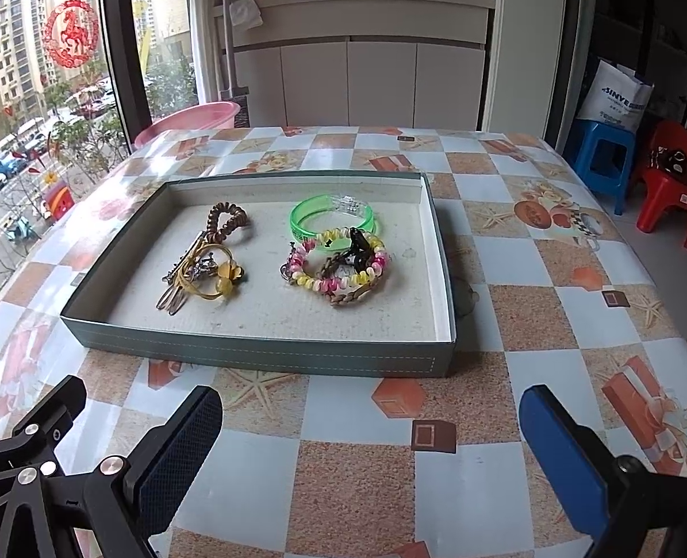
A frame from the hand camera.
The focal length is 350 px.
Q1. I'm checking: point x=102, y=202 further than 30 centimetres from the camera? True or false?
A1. true

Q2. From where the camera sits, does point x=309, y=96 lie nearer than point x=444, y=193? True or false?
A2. false

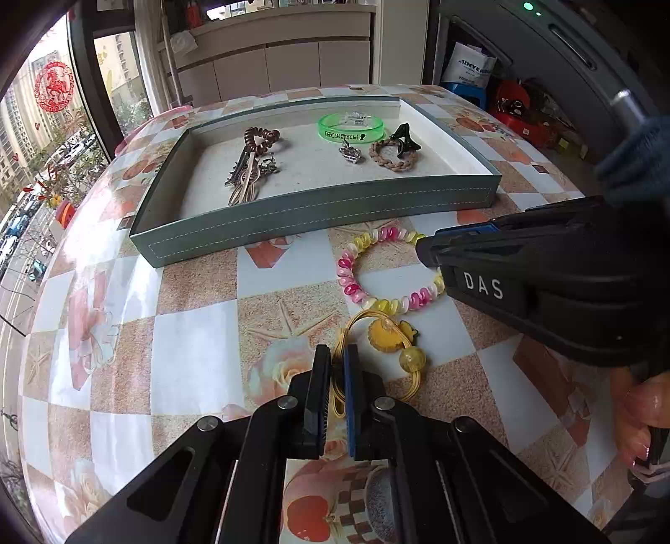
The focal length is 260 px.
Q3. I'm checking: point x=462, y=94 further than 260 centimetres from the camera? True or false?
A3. false

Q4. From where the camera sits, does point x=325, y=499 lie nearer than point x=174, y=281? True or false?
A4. true

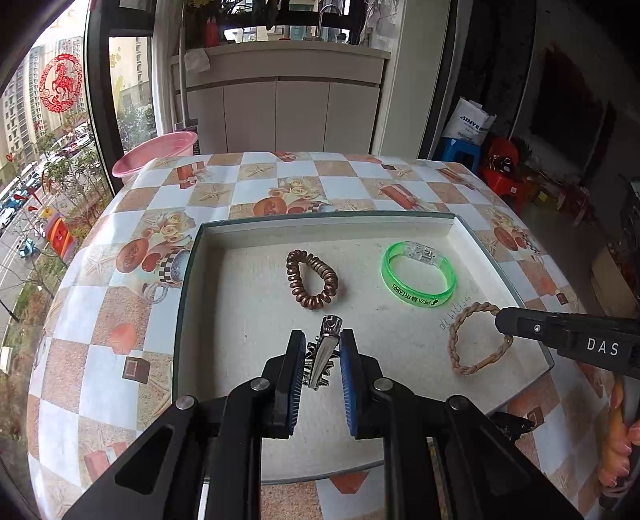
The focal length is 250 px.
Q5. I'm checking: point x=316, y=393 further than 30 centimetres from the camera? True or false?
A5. false

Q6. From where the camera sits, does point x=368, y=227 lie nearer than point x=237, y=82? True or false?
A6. true

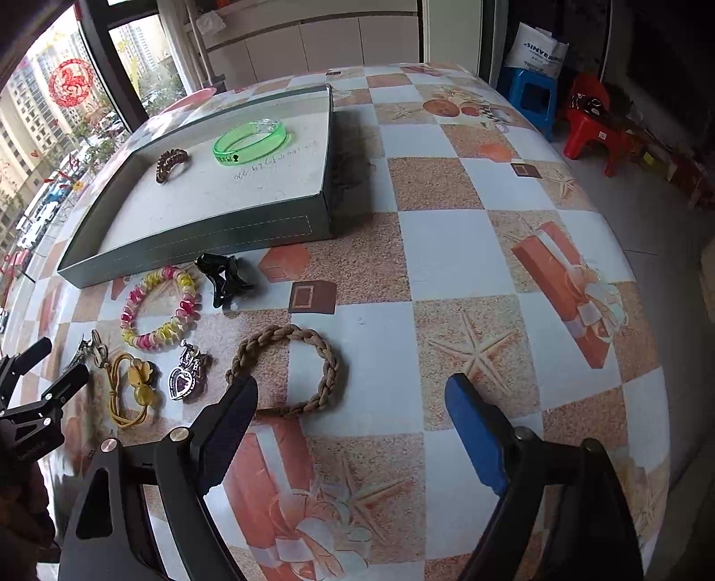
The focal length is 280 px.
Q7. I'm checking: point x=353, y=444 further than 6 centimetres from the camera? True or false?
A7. true

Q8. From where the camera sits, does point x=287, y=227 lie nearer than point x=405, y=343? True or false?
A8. false

